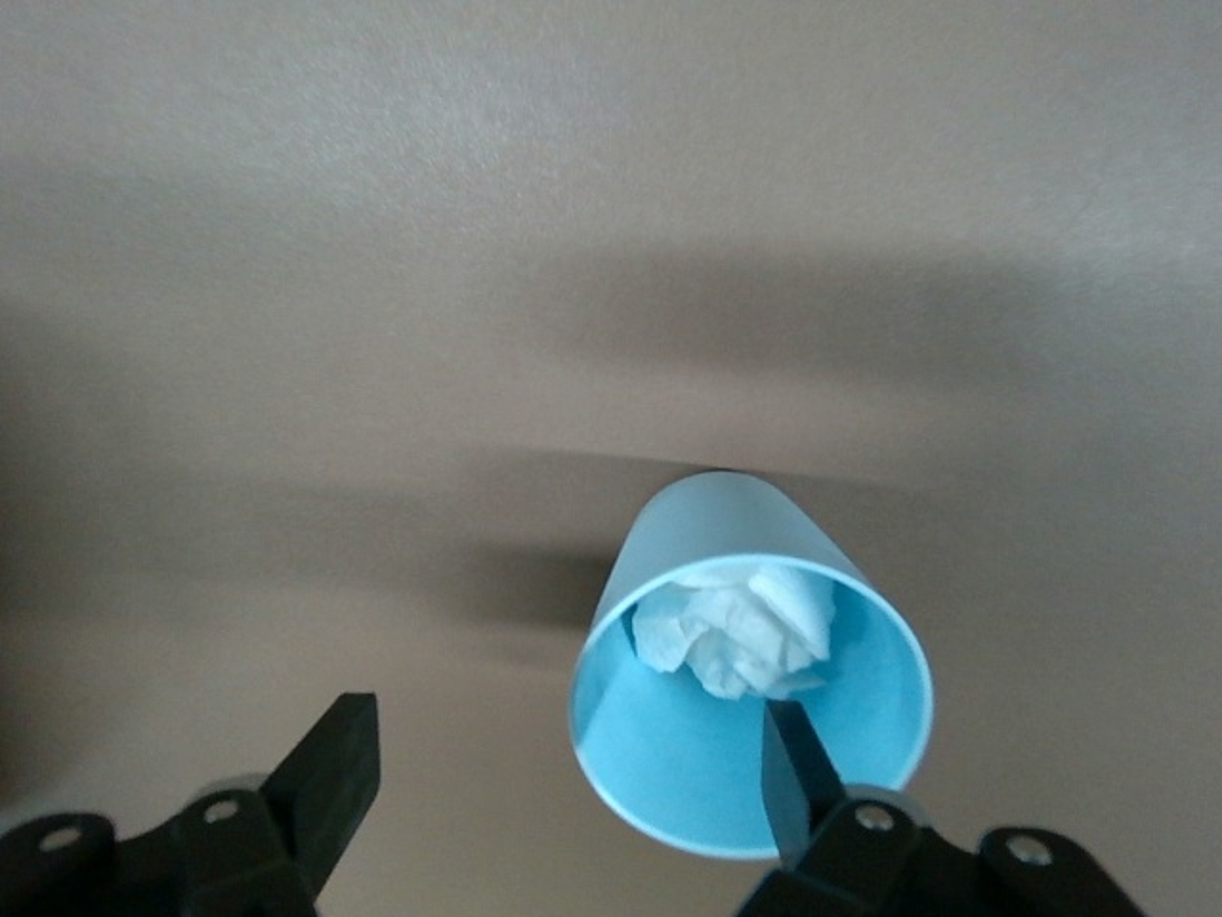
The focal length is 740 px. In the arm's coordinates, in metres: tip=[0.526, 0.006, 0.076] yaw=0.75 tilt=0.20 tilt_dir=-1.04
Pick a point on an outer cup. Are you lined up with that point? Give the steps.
Outer cup: pixel (669, 753)
Spot straight below the gripper: (572, 737)
Error right in the picture ≈ 0.023 m
Error up in the picture ≈ -0.018 m
Picture right, in the arm's axes = (cos(yaw), sin(yaw)) = (cos(0.75), sin(0.75)) = (0.732, 0.682)
Picture up, in the arm's axes = (-sin(yaw), cos(yaw)) = (-0.682, 0.732)
Move = error right · picture right + error up · picture up = 0.023 · (0.732, 0.682) + (-0.018) · (-0.682, 0.732) = (0.029, 0.003) m
New position = tip + move = (0.526, 0.006) + (0.029, 0.003) = (0.555, 0.009) m
Distance to move = √(0.029² + 0.003²) = 0.029 m
Lined up (within 0.02 m)? 0.029 ≥ 0.02, so no
